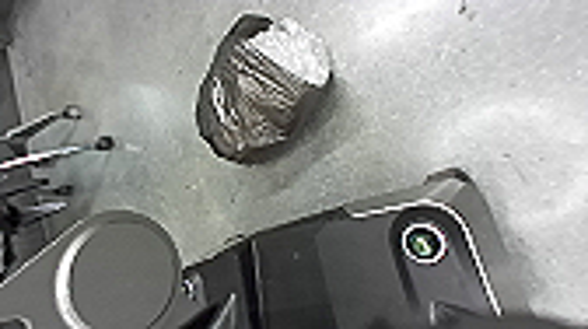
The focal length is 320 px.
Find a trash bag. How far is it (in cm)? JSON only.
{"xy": [260, 92], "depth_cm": 65.4}
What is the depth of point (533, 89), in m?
0.569
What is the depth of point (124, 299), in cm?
31.3
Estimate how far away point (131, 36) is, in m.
1.306
